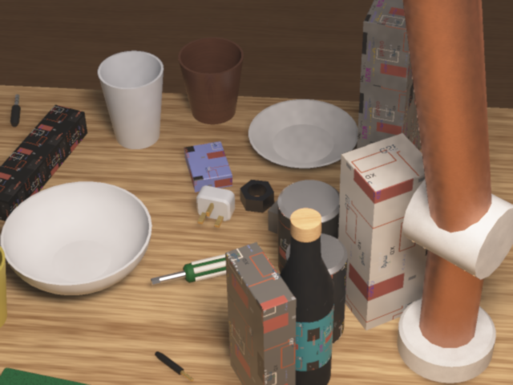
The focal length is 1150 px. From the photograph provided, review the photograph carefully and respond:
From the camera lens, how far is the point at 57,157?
1523 millimetres

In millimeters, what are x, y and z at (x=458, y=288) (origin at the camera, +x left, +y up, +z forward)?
(-206, -98, 1183)

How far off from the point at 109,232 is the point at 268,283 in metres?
0.36

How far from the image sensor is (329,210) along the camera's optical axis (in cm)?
130.0

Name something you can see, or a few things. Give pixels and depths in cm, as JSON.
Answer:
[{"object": "plug", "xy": [172, 365], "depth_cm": 126.8}, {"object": "cup", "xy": [133, 103], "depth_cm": 149.9}]

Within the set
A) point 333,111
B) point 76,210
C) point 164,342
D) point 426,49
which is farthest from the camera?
point 333,111

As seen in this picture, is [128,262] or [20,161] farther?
[20,161]

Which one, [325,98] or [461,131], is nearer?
[461,131]

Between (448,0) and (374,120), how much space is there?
484mm

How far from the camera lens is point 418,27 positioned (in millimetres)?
914

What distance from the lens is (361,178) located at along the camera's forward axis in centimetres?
119.2

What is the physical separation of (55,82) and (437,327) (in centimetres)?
200.4

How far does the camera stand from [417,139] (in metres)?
1.50

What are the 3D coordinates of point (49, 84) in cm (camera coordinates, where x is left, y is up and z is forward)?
(54.5, 28.4, 304.0)

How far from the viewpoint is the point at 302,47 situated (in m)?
3.15

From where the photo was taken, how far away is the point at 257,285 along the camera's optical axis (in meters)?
1.12

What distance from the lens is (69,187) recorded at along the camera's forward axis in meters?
1.43

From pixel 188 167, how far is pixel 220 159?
4.4 centimetres
